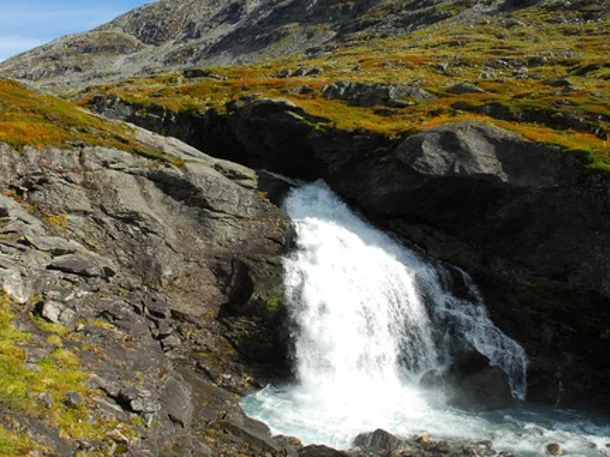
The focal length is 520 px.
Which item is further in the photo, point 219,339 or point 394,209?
point 394,209

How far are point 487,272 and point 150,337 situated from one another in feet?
90.1

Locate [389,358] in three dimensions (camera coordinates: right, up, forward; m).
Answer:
(5.73, -8.94, 35.88)

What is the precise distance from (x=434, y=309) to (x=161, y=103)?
41.7 meters

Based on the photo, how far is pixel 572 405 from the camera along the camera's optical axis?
1405 inches

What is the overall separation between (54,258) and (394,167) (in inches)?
1144

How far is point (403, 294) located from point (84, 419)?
2649cm

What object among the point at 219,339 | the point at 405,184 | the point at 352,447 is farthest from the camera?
the point at 405,184

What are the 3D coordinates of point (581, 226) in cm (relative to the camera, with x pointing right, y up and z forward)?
(2005, 16, 3858)

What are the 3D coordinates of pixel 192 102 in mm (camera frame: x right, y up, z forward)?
(-13940, 15677, 63818)

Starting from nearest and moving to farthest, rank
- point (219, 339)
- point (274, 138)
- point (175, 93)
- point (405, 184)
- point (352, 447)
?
point (352, 447) < point (219, 339) < point (405, 184) < point (274, 138) < point (175, 93)

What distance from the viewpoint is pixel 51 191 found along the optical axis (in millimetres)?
34110

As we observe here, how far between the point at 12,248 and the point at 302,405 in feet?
60.5

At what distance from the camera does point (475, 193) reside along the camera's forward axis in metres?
42.8

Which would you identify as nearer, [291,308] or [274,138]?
[291,308]

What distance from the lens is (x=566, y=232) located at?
39.2 metres

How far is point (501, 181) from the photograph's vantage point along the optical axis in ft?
133

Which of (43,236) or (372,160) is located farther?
(372,160)

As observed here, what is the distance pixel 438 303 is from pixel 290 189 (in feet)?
57.9

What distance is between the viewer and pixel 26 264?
24936 mm

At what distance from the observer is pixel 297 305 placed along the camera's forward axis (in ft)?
118

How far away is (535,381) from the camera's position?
121ft

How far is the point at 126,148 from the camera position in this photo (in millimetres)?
41230
